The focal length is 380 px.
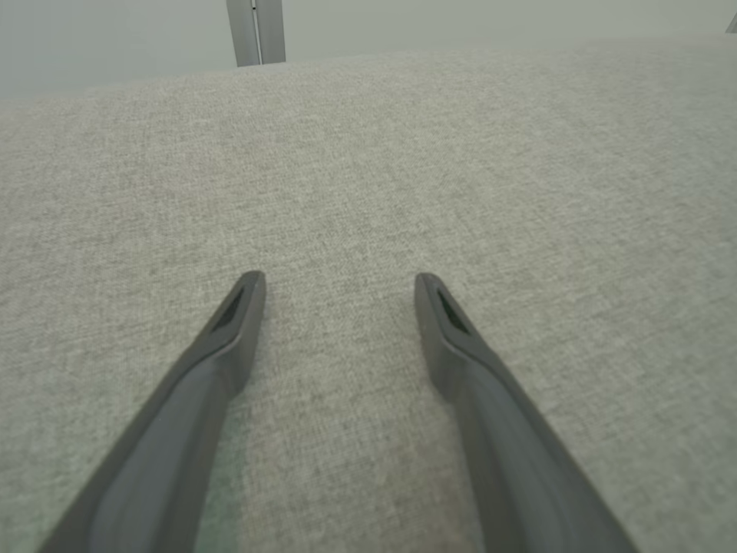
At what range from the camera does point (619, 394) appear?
95 millimetres

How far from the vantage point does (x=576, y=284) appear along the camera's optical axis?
116 mm

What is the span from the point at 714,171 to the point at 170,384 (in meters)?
0.217

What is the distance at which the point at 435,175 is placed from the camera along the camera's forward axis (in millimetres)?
148

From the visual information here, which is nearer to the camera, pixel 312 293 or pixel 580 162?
pixel 312 293

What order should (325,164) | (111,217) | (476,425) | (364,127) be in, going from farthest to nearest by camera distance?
(364,127) > (325,164) > (111,217) > (476,425)

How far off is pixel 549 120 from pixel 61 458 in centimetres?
22.1

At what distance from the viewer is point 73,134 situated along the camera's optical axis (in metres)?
0.160

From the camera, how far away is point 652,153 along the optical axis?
172 millimetres

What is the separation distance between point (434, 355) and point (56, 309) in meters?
0.102

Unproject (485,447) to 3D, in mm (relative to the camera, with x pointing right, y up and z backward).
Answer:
(20, -30, -68)

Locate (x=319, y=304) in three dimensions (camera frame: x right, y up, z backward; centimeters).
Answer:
(-1.4, -0.8, -10.3)

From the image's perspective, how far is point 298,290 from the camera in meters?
0.106

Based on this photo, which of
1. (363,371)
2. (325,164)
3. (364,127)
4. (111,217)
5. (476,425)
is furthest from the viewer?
(364,127)

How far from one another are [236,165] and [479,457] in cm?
13.0

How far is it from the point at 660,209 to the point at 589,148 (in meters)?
0.042

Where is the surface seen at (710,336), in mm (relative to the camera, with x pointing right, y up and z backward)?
(92, -16, -108)

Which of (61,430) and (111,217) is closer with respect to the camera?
(61,430)

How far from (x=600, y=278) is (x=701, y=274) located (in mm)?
34

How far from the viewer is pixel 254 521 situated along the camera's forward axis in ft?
0.230

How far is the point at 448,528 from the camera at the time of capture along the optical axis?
7.4 cm

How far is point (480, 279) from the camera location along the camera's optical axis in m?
0.114

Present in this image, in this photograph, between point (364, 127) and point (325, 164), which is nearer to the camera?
point (325, 164)
